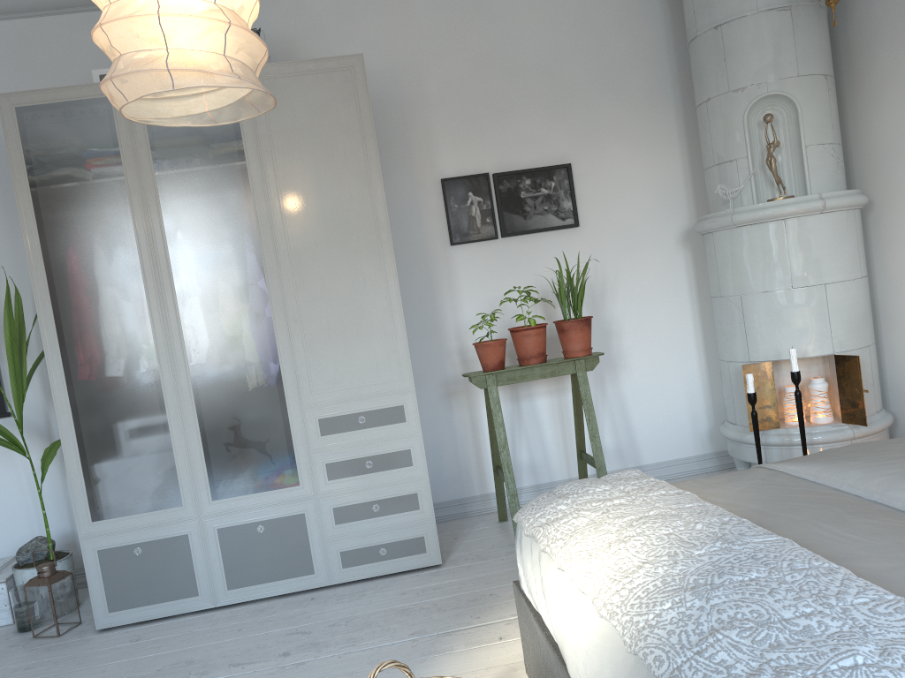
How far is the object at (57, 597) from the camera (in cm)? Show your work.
Edge pixels: (42, 558), (56, 637)
Physical size: about 33.4 cm
Size in pixels = sqrt((56 - 42)^2 + (637 - 558)^2) = 80 px
Focal length: about 780 px
Distance = focal length * physical size / size in pixels = 780 * 33.4 / 80 = 325.6 cm
